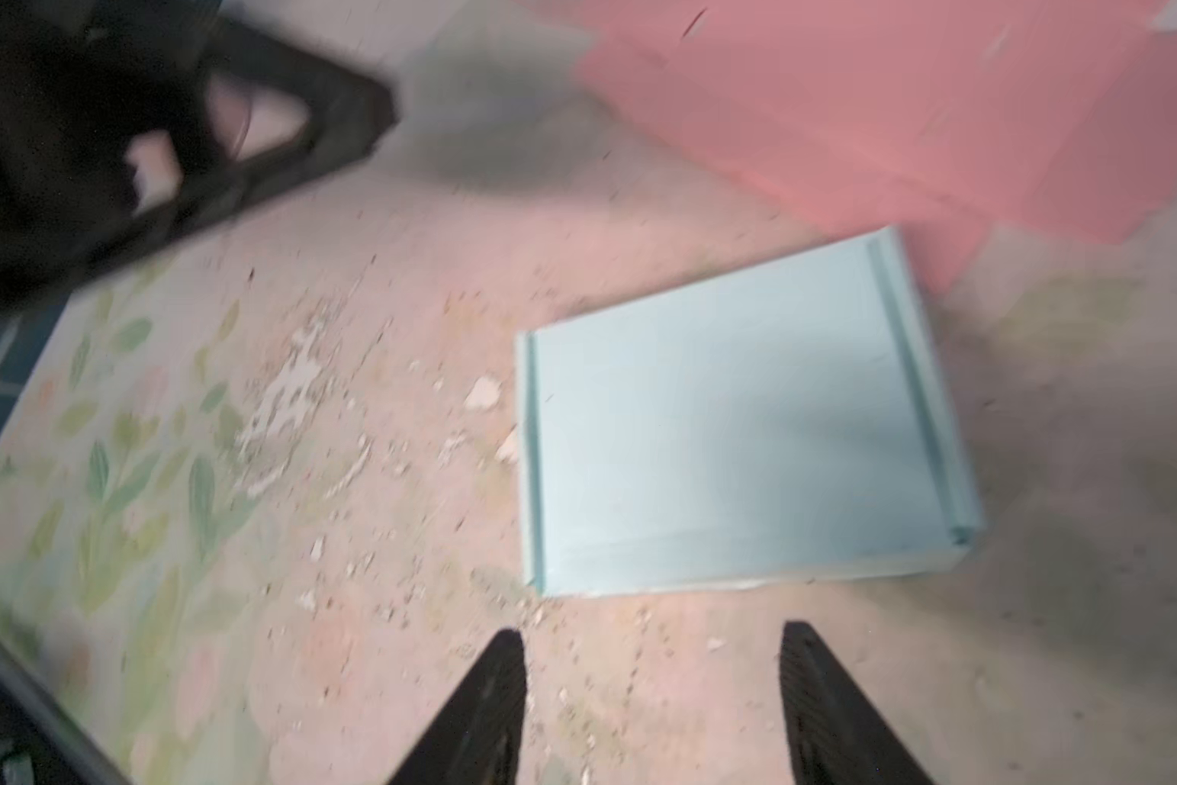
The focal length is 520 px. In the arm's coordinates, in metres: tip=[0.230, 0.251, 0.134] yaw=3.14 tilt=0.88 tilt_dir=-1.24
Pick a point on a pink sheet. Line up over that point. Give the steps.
Pink sheet: at (915, 59)
Going straight down, the gripper lands at: (757, 599)
Offset right in the picture ≈ 0.094 m
Offset up in the picture ≈ 0.222 m
Picture right, in the arm's axes = (cos(yaw), sin(yaw)) = (cos(3.14), sin(3.14)) = (-1.000, 0.002)
Picture up, in the arm's axes = (-sin(yaw), cos(yaw)) = (-0.002, -1.000)
Move = offset right · picture right + offset up · picture up = 0.094 · (-1.000, 0.002) + 0.222 · (-0.002, -1.000) = (-0.094, -0.222) m
Target = tip + move = (0.230, 0.251) + (-0.094, -0.222) = (0.136, 0.029) m
Distance to move = √((-0.094)² + (-0.222)²) = 0.241 m
Lined up before moving (within 0.02 m)? 0.241 ≥ 0.02, so no
